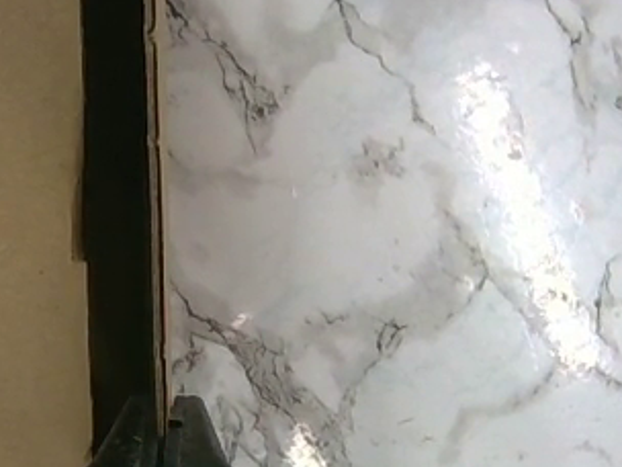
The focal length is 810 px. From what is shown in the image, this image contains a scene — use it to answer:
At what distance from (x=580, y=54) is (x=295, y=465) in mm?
168

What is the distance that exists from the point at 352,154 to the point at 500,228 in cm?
5.4

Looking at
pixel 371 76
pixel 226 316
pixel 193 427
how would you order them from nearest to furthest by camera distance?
pixel 193 427, pixel 371 76, pixel 226 316

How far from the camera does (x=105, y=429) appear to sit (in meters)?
0.14

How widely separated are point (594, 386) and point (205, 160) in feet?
0.50

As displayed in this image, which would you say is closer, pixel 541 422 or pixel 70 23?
pixel 70 23

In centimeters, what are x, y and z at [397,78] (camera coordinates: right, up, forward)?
(2.6, 4.7, 25.8)

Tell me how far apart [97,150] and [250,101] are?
13.0 centimetres

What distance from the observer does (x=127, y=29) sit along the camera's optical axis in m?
0.13

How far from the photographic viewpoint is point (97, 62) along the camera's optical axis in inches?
5.12

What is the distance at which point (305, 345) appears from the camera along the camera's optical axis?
0.28 meters

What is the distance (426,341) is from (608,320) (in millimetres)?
59

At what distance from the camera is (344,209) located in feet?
0.88

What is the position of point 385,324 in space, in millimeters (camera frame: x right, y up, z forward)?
(25, -31, 280)

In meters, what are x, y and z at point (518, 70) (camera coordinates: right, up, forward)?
(0.062, 0.049, 0.258)

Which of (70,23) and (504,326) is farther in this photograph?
(504,326)

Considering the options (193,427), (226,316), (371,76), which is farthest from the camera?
(226,316)

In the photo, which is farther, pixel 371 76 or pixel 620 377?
pixel 620 377

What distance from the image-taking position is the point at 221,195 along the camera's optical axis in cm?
26.8

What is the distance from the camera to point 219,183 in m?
0.27

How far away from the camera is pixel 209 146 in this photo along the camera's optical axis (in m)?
0.26

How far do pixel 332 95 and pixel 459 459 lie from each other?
0.454 feet

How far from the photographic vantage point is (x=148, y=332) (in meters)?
0.14
